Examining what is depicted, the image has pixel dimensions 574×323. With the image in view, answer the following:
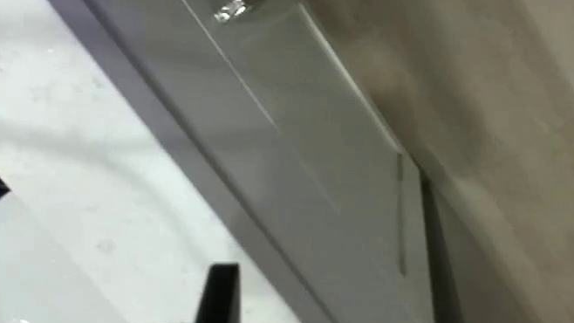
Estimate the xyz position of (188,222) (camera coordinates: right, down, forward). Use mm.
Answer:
(-55, 34, 360)

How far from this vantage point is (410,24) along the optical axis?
120.6cm

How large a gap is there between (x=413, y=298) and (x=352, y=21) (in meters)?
0.697

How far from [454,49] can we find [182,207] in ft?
3.125

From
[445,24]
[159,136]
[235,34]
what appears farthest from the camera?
[445,24]

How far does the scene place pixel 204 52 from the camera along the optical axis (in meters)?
0.524

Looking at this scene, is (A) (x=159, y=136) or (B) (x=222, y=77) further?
(B) (x=222, y=77)

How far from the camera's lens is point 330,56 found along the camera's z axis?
1087mm

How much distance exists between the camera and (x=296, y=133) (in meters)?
0.622

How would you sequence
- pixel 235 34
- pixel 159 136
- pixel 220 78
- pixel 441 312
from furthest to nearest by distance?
1. pixel 441 312
2. pixel 235 34
3. pixel 220 78
4. pixel 159 136

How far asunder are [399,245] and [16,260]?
1.373ft

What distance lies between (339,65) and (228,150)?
69.2cm

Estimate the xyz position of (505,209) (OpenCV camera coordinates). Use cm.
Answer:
(43.8, 9.6, 127.9)

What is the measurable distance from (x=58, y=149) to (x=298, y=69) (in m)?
0.488

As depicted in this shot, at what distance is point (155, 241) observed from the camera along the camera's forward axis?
14.52 inches

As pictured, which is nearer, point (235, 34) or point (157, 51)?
point (157, 51)

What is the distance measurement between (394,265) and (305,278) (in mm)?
255

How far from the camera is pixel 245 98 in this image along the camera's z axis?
0.549 metres

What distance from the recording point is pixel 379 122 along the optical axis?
112.0cm

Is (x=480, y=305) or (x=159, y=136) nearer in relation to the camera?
(x=159, y=136)

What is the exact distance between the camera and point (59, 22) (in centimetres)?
34.1

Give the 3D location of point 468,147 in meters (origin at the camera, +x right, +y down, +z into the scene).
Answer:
(0.354, -0.027, 1.254)

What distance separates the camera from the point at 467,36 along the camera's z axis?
3.924 ft
